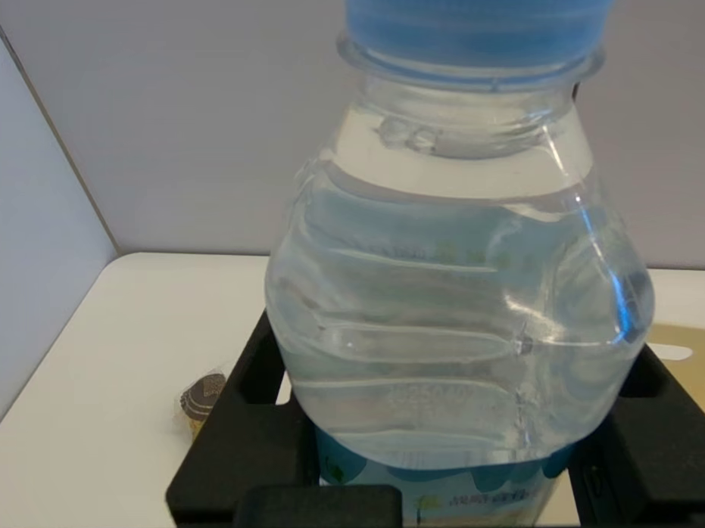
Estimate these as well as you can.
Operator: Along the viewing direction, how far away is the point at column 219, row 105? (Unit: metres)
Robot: About 0.383 m.
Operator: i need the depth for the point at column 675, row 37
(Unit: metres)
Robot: The camera is 0.305 m from the point at column 675, row 37.
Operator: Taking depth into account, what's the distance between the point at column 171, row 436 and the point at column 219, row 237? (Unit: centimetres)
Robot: 19.5 cm
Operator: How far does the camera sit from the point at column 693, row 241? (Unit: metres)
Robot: 0.418 m.
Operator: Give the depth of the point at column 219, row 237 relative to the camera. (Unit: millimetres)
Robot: 486 mm.
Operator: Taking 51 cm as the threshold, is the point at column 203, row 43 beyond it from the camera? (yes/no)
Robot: no
